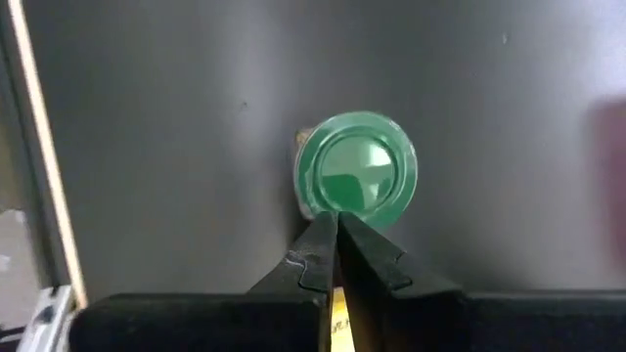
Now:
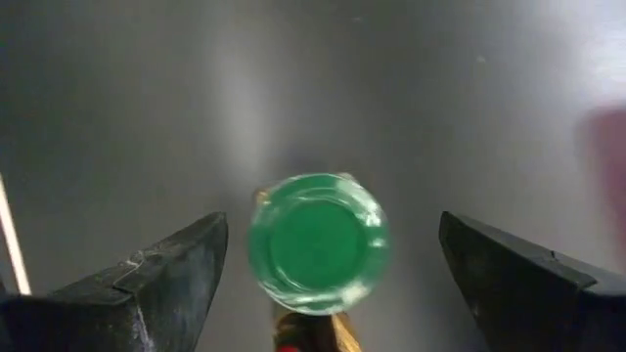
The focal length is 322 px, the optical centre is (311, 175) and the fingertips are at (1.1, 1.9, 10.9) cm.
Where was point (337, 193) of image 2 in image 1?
[376, 131]
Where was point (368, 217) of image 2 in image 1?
[404, 154]
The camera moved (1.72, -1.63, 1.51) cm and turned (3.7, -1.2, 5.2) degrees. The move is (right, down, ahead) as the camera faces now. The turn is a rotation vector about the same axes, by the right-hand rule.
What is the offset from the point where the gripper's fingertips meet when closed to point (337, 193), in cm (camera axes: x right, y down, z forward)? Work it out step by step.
Same point in image 1: (376, 131)
Lens distortion: small
With the camera's turn undone = (376, 131) rotated by (-3.7, 1.2, -5.2) degrees = (379, 146)
Parallax in y = 146 - 193 = -47 px
Pixels from centre = 146 - 175 = -29 px
Depth = (focal length · move down - pixels from centre · move ahead) / parallax = (322 · (-1.63) - (-29) · 1.51) / (-47) = (-524.86 - (-43.79)) / (-47) = -481.07 / (-47) = 10.2 cm
Right of the camera = (x - centre x) · depth / focal length = (337 - 311) · 10.2 / 322 = 0.8 cm
Down from the camera = (y - centre y) · depth / focal length = (193 - 175) · 10.2 / 322 = 0.6 cm
From the fingertips = (right, down, depth) - fingertips = (0.8, 0.6, 10.2) - (1.1, 1.9, 10.9) = (-0.3, -1.3, -0.7) cm
Between the fingers? maybe
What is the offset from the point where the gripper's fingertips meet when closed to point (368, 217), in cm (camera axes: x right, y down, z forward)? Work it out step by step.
Same point in image 1: (404, 154)
Lens distortion: small
With the camera's turn undone = (404, 154) rotated by (-3.7, 1.2, -5.2) degrees = (410, 166)
Parallax in y = 166 - 217 = -51 px
Pixels from centre = 166 - 175 = -9 px
Depth = (focal length · move down - pixels from centre · move ahead) / parallax = (322 · (-1.63) - (-9) · 1.51) / (-51) = (-524.86 - (-13.59)) / (-51) = -511.27 / (-51) = 10.0 cm
Right of the camera = (x - centre x) · depth / focal length = (368 - 311) · 10.0 / 322 = 1.8 cm
Down from the camera = (y - centre y) · depth / focal length = (217 - 175) · 10.0 / 322 = 1.3 cm
From the fingertips = (right, down, depth) - fingertips = (1.8, 1.3, 10.0) - (1.1, 1.9, 10.9) = (0.7, -0.6, -0.9) cm
Between the fingers? yes
